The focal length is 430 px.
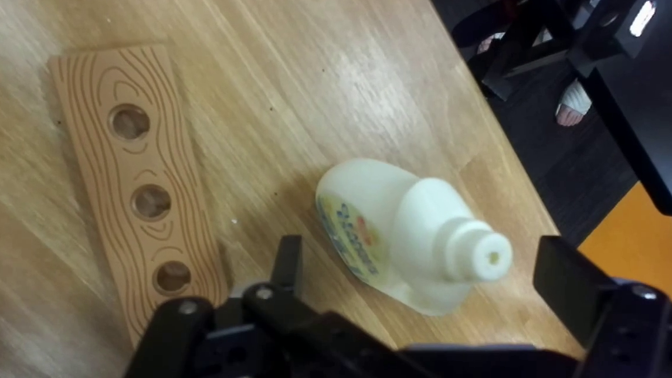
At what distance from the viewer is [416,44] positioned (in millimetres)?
210

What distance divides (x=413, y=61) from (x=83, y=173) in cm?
15.0

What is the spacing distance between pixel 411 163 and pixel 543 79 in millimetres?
1155

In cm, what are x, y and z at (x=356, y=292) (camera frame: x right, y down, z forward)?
(1.0, 5.0, 20.6)

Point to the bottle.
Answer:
[376,232]

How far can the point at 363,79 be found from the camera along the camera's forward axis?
0.201 meters

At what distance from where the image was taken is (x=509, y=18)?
32.1 centimetres

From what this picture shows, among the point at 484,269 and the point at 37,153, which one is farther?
the point at 37,153

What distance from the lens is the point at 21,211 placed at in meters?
0.156

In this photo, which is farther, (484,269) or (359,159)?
(359,159)

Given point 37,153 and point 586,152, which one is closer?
point 37,153

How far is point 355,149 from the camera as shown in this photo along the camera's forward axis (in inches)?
7.94

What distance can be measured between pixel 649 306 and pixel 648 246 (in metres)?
1.613

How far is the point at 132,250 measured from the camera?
0.163 metres

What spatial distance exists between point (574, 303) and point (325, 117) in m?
0.122

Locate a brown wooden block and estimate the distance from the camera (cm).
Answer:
(141,179), 16.2 cm

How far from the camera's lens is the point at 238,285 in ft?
0.607

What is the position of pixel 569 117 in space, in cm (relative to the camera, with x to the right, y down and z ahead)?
(66.3, -20.3, 122.3)

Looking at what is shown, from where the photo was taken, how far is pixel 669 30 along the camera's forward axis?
0.270 metres
